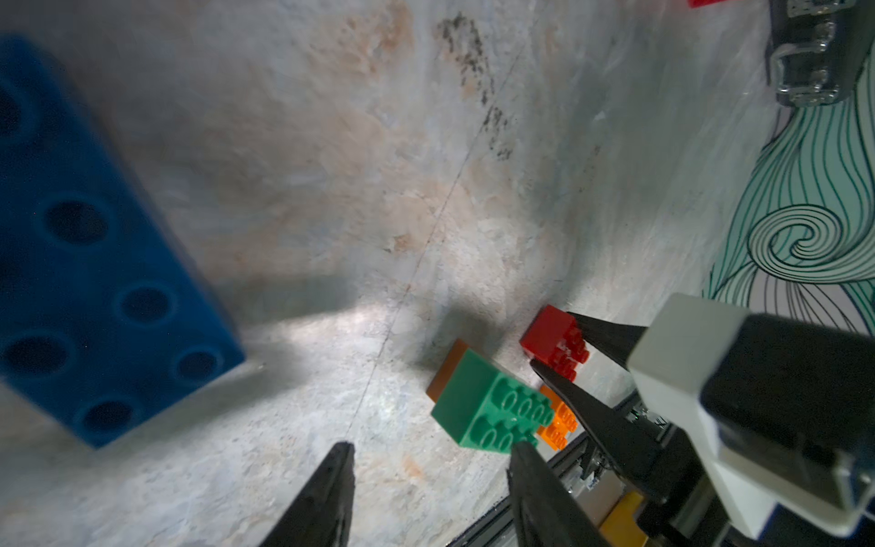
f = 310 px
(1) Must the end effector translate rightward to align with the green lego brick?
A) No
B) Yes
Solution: B) Yes
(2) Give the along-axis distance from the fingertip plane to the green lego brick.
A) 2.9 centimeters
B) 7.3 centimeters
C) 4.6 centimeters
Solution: A) 2.9 centimeters
